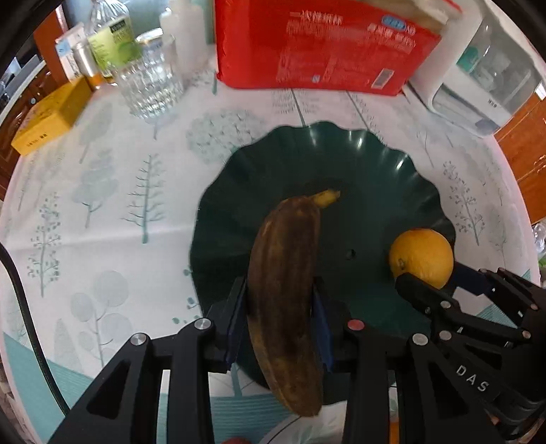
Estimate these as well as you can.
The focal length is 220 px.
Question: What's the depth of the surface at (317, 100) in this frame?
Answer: 244mm.

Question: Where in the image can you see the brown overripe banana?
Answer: (284, 293)

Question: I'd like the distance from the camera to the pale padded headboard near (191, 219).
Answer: Not in this picture.

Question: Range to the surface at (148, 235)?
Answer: 167mm.

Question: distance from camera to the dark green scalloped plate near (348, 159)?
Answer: 198mm.

